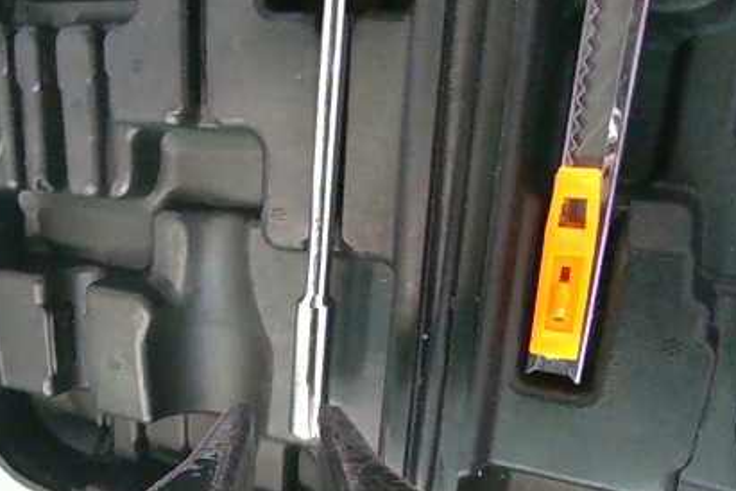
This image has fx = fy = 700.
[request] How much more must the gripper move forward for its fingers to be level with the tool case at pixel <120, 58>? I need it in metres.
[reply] 0.077 metres
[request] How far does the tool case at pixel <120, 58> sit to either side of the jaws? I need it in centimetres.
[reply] left 3.9 centimetres
